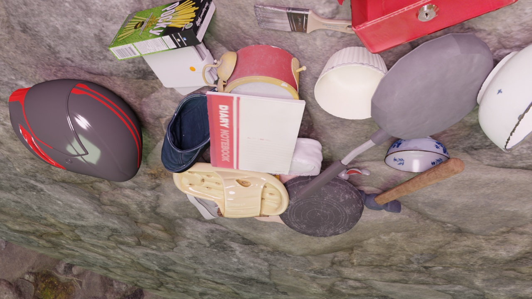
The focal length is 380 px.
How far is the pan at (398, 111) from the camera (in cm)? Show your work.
Edges: (297, 193), (492, 64)
Actual span across the view ≈ 35.5 cm
Apparent span = √((492 − 297)² + (193 − 64)²) = 234 px
Depth = focal length × actual span ÷ apparent span = 380 × 35.5 ÷ 234 = 57.6 cm
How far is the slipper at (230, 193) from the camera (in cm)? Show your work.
Edges: (173, 180), (289, 200)
Actual span across the view ≈ 24.7 cm
Apparent span = √((289 − 173)² + (200 − 180)²) = 118 px
Depth = focal length × actual span ÷ apparent span = 380 × 24.7 ÷ 118 = 79.5 cm
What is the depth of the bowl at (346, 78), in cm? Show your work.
Edges: (363, 47), (337, 117)
Actual span across the view ≈ 11.4 cm
Apparent span = √((363 − 337)² + (117 − 47)²) = 75 px
Depth = focal length × actual span ÷ apparent span = 380 × 11.4 ÷ 75 = 57.8 cm
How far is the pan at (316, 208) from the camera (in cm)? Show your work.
Edges: (279, 215), (361, 215)
Actual span across the view ≈ 19.1 cm
Apparent span = 361 − 279 = 82 px
Depth = focal length × actual span ÷ apparent span = 380 × 19.1 ÷ 82 = 88.5 cm
